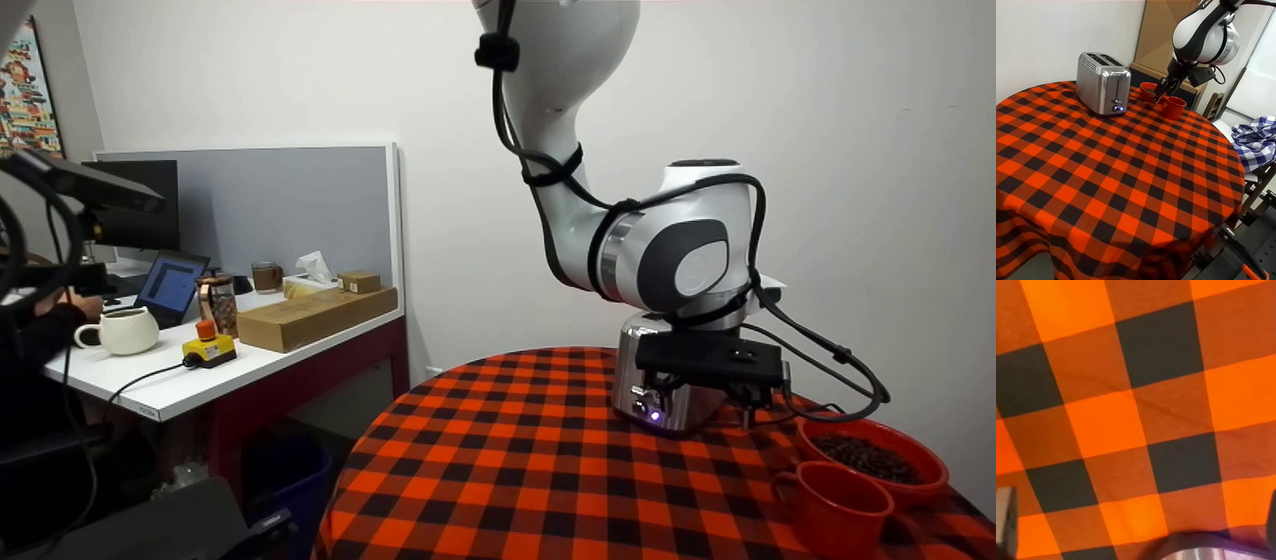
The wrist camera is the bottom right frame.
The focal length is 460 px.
estimated depth of pixel [1230, 415] = 277 millimetres
distance camera to pixel [1212, 512] = 311 millimetres
pixel [1131, 554]-pixel [1268, 292] closer to camera = Pixel [1268, 292]
line length pixel [1230, 415] to pixel [1131, 554] = 125 millimetres
measured depth of pixel [1135, 297] = 241 millimetres
3D distance between pixel [1135, 365] and pixel [1058, 434] = 64 millimetres
straight-line distance pixel [1135, 297] to pixel [1268, 292] = 65 millimetres
